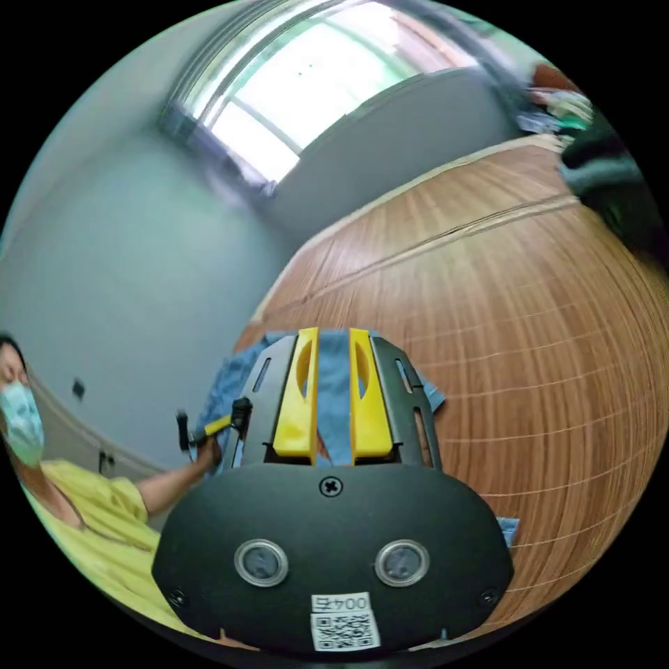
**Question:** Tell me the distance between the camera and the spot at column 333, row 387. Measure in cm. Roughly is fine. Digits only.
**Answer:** 47

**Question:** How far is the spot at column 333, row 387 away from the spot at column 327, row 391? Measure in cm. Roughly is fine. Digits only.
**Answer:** 2

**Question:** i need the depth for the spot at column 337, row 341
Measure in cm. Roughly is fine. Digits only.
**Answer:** 54

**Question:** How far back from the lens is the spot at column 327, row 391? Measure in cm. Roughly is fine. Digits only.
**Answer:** 47

